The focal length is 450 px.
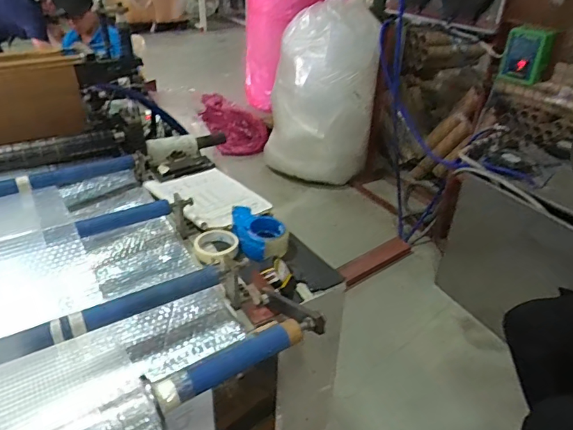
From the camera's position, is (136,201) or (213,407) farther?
(136,201)

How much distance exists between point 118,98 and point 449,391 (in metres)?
1.515

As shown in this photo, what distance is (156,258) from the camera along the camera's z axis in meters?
0.944

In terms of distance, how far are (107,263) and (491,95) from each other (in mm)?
1919

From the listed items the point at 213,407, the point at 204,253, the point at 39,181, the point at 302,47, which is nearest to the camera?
the point at 213,407

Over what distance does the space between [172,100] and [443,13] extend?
4.354 ft

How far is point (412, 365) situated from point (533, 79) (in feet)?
4.217

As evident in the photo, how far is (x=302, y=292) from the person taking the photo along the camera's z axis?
89.4 cm

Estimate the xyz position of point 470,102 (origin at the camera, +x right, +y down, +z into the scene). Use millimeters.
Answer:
(986, -602, 2404)

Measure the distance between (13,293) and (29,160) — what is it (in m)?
0.540

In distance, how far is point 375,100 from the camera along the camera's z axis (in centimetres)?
277.7

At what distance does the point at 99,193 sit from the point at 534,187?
149.8 centimetres

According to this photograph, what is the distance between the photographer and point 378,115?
9.209 feet

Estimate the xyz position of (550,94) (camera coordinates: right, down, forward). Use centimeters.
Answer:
(121.0, -55.3, 205.6)

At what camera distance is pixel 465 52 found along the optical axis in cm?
222.4

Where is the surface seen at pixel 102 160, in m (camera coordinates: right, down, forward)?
(-0.501, -0.147, 1.221)

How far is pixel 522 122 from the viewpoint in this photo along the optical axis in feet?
7.156

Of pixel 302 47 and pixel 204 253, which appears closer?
pixel 204 253

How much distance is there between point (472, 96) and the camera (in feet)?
7.750

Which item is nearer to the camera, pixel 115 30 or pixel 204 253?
pixel 204 253

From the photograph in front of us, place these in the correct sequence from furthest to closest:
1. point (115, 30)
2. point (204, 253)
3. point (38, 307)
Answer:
point (115, 30) > point (204, 253) > point (38, 307)

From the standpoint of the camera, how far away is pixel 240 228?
1005mm

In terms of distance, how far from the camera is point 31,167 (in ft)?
3.864
